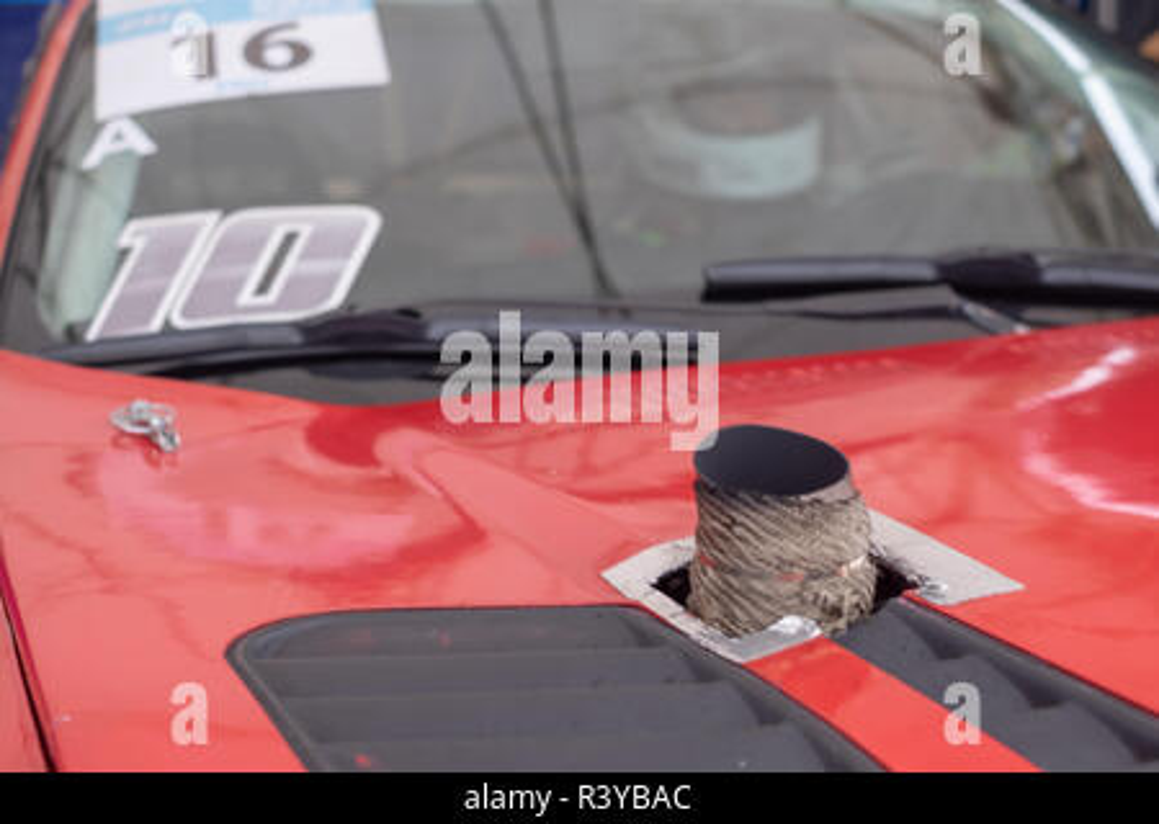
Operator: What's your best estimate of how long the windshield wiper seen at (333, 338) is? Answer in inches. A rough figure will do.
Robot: Approximately 19 inches.
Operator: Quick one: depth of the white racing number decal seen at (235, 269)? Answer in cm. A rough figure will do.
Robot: Depth: 153 centimetres.
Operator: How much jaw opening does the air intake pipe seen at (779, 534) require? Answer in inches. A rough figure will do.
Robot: Something like 4 inches.
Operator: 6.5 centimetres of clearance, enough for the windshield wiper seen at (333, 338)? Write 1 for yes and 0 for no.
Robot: 1
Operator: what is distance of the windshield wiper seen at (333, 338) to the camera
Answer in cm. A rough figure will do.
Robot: Estimated at 147 centimetres.
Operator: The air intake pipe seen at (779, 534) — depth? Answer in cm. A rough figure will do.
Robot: Roughly 110 centimetres.
